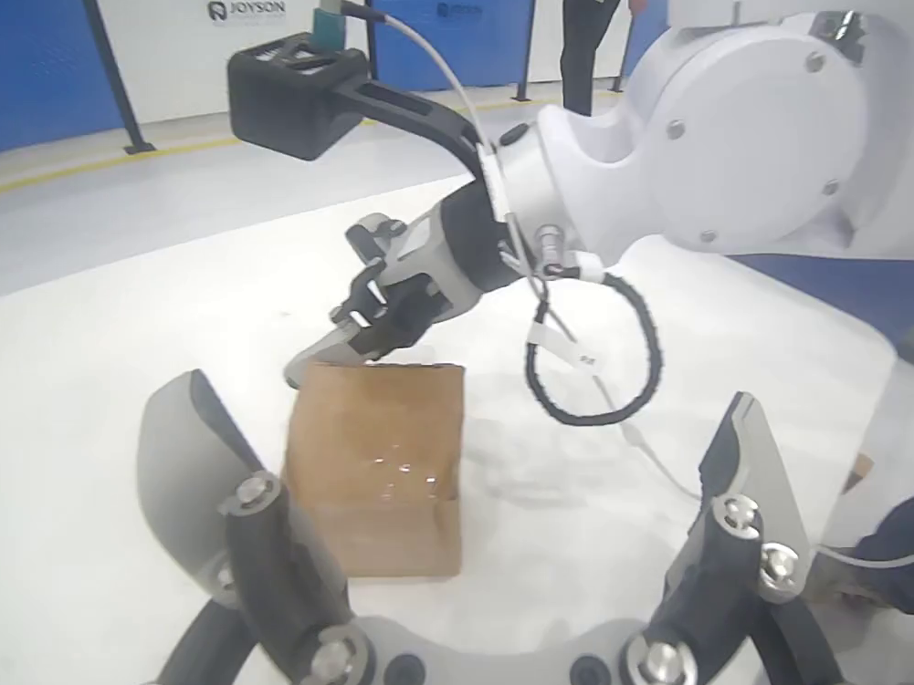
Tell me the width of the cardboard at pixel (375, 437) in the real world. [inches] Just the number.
2.8
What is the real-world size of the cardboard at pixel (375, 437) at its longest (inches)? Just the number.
4.2
